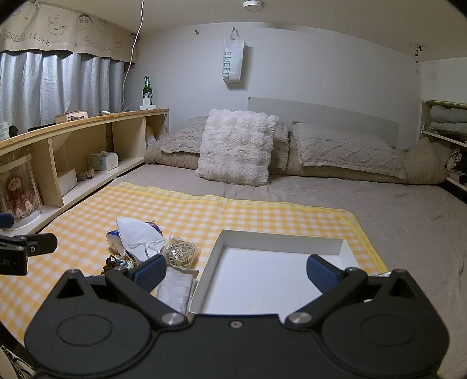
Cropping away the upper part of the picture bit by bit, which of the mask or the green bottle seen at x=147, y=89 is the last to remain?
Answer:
the mask
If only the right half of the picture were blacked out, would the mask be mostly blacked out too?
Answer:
no
